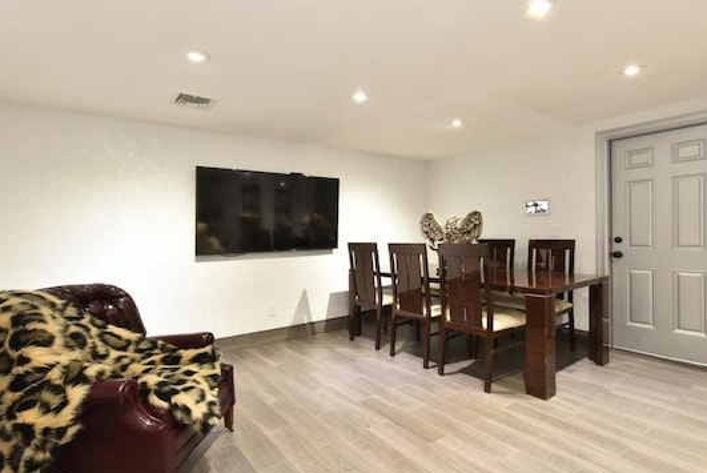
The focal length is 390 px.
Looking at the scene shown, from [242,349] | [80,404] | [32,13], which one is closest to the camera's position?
[80,404]

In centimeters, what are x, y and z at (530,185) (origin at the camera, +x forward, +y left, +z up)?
(441, -196, 57)

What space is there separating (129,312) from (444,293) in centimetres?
224

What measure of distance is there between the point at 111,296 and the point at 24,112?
5.95ft

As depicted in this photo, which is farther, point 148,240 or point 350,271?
point 350,271

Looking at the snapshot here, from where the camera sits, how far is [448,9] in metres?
1.82

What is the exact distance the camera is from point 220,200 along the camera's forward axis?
377cm

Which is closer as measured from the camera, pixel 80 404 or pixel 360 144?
pixel 80 404

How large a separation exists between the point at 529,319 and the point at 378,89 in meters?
1.97

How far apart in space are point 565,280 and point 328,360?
6.89ft

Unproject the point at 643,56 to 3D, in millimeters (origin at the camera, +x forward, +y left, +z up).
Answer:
(2387, -1730, 1077)

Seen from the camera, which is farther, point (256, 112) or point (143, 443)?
point (256, 112)

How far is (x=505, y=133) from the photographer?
4180mm

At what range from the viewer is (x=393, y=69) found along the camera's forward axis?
248 centimetres

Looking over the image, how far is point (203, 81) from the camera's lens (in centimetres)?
259

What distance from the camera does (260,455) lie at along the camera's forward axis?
6.76 feet

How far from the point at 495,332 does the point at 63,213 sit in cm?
350

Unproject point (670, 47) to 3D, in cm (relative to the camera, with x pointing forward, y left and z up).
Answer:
(228, -180, 108)

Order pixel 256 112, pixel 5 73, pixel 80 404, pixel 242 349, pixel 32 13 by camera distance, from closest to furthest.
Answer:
pixel 80 404
pixel 32 13
pixel 5 73
pixel 256 112
pixel 242 349

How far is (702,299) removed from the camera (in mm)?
3338

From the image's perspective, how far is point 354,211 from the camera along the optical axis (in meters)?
4.84

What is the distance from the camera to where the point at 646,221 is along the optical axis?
11.9ft

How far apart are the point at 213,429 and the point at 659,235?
12.8 ft
